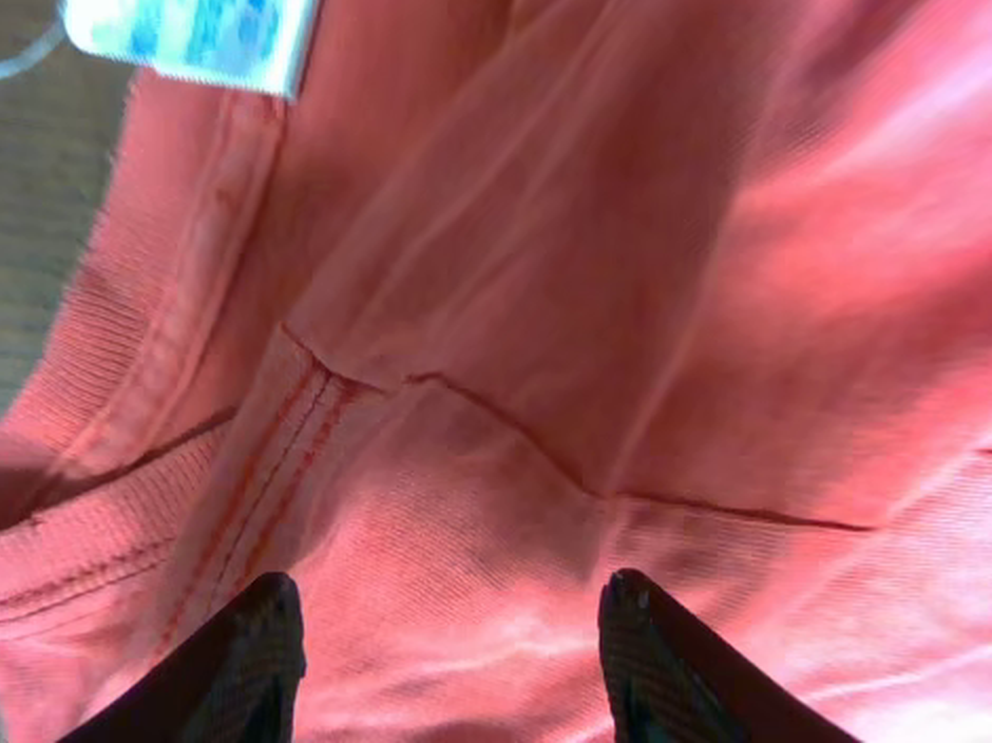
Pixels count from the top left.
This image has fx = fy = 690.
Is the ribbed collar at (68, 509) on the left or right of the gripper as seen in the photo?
left
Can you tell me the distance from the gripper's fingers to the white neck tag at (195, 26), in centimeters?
~9.1 centimeters
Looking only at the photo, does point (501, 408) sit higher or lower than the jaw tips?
higher
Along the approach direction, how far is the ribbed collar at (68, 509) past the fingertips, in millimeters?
~17 millimeters
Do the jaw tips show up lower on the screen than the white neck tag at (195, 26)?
yes
